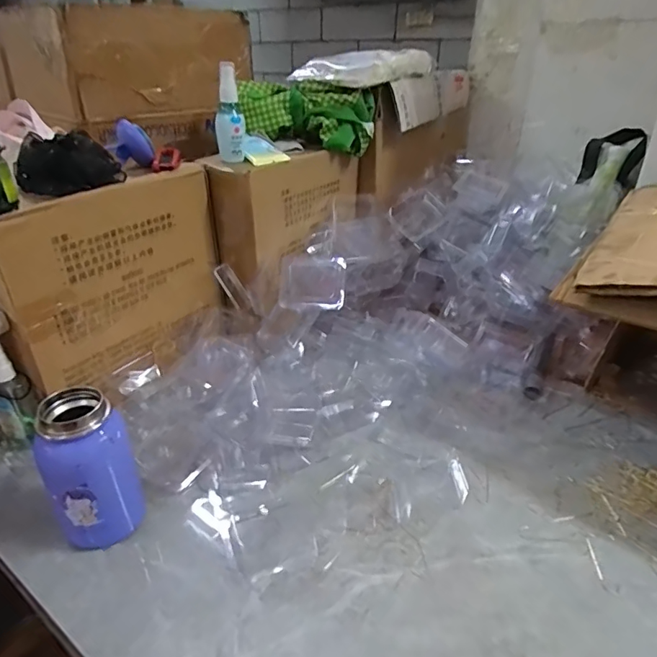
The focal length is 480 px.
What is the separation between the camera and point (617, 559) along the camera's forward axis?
1.465 ft

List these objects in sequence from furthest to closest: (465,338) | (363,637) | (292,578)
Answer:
(465,338), (292,578), (363,637)

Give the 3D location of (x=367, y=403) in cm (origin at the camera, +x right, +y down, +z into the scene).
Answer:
(5.1, 9.8, 63.3)

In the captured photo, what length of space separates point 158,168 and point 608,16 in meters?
0.81

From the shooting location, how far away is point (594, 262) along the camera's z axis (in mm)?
529

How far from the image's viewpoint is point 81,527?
43.5 centimetres

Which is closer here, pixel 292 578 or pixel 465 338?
pixel 292 578

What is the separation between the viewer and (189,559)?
45.1 cm

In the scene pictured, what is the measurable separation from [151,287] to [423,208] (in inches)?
17.14

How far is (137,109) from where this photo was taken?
831mm

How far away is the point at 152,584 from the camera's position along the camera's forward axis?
1.416ft

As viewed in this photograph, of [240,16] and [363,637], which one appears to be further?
[240,16]

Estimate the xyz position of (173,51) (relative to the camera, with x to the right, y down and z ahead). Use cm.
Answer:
(-26.2, -46.8, 81.9)

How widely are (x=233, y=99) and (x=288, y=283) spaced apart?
262mm

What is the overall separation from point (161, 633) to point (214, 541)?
0.09 metres

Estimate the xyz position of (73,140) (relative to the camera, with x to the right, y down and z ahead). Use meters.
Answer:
(-0.278, -0.204, 0.528)

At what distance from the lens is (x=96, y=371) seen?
0.59 meters

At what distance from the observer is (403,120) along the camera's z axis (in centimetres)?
80.8

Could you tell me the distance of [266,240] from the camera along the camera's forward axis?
0.70 m

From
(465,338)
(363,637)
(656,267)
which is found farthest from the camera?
(465,338)

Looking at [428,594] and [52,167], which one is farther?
[52,167]

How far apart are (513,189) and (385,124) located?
260 mm

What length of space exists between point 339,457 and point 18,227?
409mm
